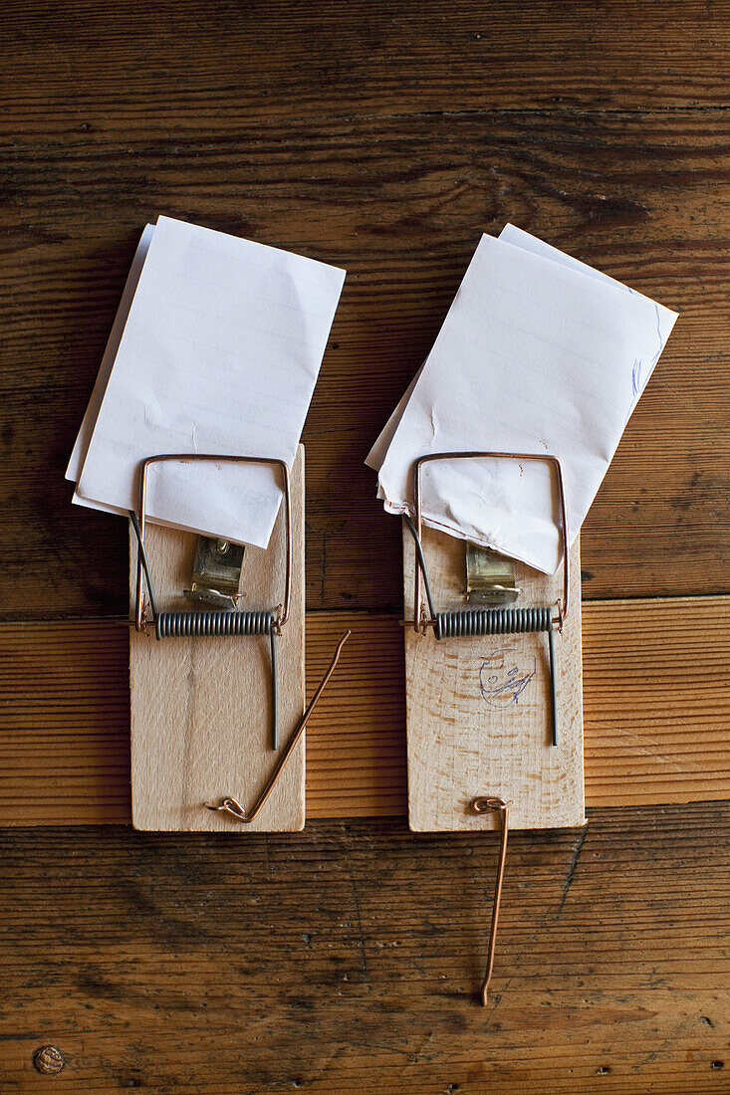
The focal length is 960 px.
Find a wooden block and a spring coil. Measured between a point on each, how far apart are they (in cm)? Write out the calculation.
Wooden block: at (218, 696), depth ≈ 24.9 cm
Spring coil: at (213, 623), depth ≈ 23.6 cm
Offset in the image plane ≈ 2.0 cm
Depth offset = 24.9 - 23.6 = 1.3 cm
Distance = sqrt(offset in the image plane^2 + depth offset^2) = sqrt(2.0^2 + 1.3^2) = 2.4 cm
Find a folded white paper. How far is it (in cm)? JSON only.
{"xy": [522, 396], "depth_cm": 24.7}
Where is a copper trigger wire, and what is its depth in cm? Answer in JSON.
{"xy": [502, 812], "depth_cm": 24.9}
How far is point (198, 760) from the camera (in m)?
0.25
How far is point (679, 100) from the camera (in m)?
0.26
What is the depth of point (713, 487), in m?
0.26
